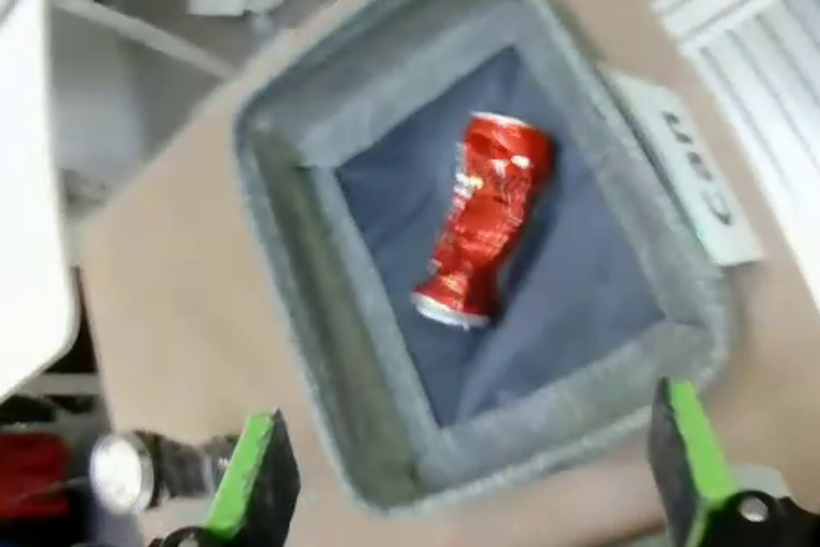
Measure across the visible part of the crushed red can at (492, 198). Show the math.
Actual span ≈ 12.2 cm
Opposite edges: (450, 325), (519, 121)
Span in the image = √((519 − 450)² + (325 − 121)²) = 215 px
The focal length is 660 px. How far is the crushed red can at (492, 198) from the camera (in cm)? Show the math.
Distance = focal length × actual span ÷ span in the image = 660 × 12.2 ÷ 215 = 37.5 cm
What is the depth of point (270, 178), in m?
0.452
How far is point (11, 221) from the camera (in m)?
0.813
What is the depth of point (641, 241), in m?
0.349
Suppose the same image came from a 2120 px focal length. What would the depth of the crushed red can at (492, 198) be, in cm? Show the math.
Distance = focal length × actual span ÷ span in the image = 2120 × 12.2 ÷ 215 = 120.3 cm
